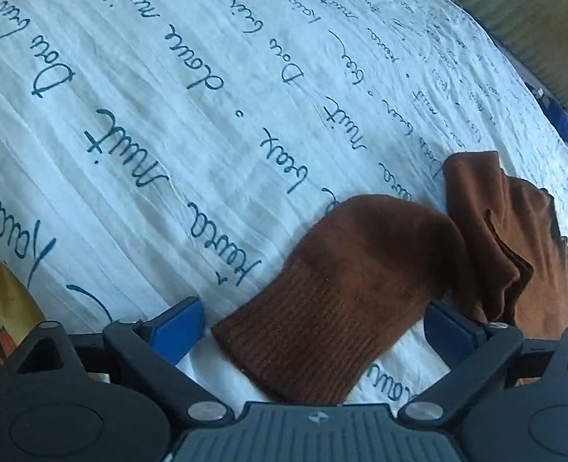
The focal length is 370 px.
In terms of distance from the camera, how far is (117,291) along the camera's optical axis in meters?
0.126

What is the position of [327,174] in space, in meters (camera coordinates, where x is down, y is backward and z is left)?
(-0.033, -0.216, -0.025)

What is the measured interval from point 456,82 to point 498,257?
27.8cm

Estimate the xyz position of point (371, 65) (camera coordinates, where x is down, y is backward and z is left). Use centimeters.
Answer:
(-14.3, -29.2, -7.4)

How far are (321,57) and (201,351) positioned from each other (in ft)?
0.718

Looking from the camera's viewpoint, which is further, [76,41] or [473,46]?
[473,46]

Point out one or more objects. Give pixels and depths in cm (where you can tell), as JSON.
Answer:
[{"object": "white bedspread", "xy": [173, 93], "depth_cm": 17.1}, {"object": "brown sweater", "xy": [511, 242]}]

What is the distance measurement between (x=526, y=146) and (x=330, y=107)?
1.542 feet

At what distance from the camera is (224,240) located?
16.3cm

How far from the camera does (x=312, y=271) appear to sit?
17.8 cm

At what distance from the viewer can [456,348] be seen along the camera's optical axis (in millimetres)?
113

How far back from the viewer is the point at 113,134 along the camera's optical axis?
0.479 feet

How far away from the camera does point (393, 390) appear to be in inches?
7.13

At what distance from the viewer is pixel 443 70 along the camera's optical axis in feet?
1.249

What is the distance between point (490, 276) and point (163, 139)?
0.215 meters

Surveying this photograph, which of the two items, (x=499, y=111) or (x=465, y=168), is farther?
(x=499, y=111)

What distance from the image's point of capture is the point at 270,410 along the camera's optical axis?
2.47 inches

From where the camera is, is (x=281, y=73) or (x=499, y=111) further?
(x=499, y=111)
